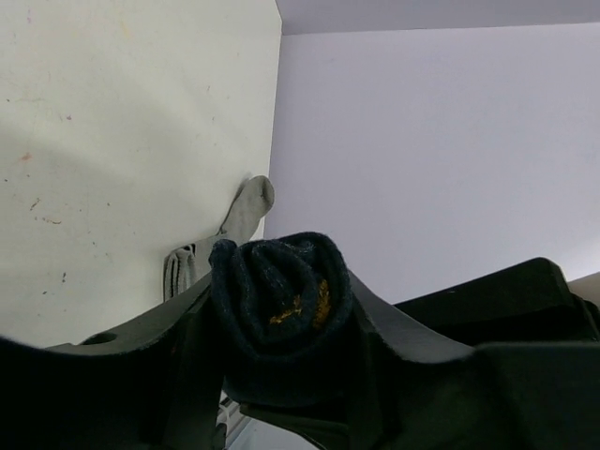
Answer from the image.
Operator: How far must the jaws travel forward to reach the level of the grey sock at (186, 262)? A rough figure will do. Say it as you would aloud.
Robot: twelve centimetres
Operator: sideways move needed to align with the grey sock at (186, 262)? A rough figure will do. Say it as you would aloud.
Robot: left: eleven centimetres
